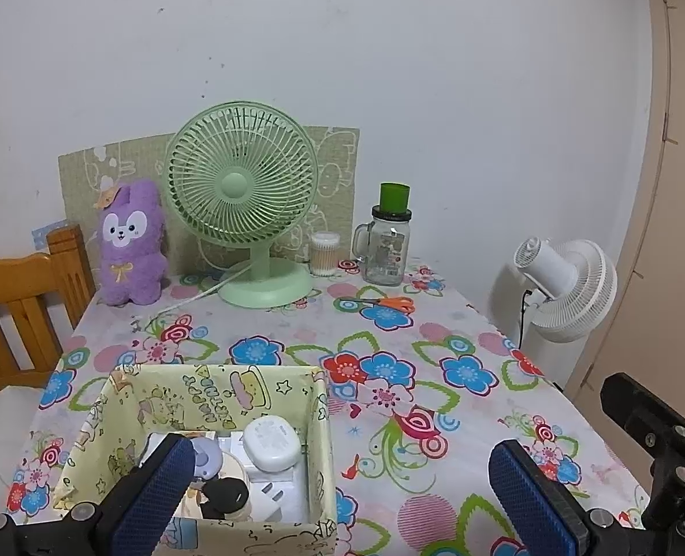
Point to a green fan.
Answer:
(244,202)

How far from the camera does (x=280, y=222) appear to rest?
50.0cm

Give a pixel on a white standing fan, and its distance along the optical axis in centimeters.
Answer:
(570, 286), 75.6 centimeters

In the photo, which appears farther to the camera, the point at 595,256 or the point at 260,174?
the point at 595,256

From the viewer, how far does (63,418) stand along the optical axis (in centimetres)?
31.1

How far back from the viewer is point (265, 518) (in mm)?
221

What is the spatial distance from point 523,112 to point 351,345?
729mm

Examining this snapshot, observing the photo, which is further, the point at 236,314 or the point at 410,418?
the point at 236,314

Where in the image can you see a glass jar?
(388, 246)

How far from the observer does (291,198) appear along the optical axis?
18.84 inches

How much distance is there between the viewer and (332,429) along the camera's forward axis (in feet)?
1.153

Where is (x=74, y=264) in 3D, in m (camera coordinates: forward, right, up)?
(0.547, -0.515, 0.050)

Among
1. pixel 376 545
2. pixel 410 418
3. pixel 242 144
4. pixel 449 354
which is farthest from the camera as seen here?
pixel 449 354

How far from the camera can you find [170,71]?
1.685 ft

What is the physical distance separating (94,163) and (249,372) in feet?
1.817

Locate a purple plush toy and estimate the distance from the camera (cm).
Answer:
(132, 240), 53.3 cm

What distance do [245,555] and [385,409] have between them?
0.820 ft

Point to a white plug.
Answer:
(278, 501)

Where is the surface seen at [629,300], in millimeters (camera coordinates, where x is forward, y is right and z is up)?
(997, 1059, -31)

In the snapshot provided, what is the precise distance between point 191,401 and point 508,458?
0.283 meters

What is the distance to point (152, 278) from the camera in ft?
1.845

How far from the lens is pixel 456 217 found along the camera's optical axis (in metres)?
0.826

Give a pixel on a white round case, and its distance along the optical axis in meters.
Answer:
[272,443], 0.265 meters
